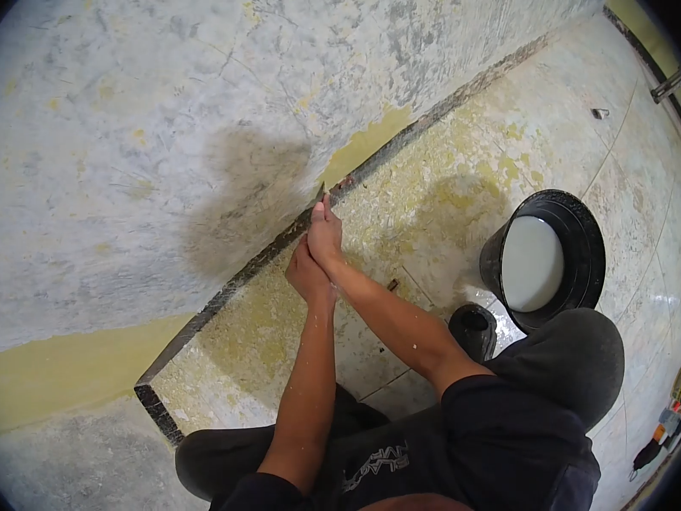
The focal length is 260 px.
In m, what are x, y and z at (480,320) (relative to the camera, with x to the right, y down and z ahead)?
(0.312, 0.142, 0.508)

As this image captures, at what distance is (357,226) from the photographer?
60.5 centimetres

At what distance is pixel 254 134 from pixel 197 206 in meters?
0.113

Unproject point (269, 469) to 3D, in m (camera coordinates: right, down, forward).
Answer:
(-0.086, 0.273, 0.239)

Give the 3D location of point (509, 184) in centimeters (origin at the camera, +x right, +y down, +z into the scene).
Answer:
(41.5, -17.1, 52.5)

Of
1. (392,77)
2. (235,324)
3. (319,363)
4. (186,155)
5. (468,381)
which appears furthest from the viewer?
(235,324)

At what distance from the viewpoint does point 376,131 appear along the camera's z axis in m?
0.420

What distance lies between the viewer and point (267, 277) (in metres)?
0.650

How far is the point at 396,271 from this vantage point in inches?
23.09

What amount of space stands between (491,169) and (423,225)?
9.10 inches

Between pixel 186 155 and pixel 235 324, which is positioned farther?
pixel 235 324

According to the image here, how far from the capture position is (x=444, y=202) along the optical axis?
1.847 feet

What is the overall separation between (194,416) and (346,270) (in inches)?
34.22

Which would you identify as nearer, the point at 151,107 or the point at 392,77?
the point at 151,107

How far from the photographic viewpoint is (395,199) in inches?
23.20

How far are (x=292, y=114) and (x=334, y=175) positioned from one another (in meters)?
0.217

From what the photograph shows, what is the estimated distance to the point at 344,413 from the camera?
0.558m

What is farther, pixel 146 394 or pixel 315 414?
pixel 146 394

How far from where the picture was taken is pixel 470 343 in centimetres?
49.3

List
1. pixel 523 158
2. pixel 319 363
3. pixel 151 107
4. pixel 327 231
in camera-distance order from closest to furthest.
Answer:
pixel 151 107, pixel 319 363, pixel 327 231, pixel 523 158

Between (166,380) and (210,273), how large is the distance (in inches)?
26.67

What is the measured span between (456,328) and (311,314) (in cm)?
32.9

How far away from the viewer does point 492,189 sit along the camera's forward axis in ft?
1.756
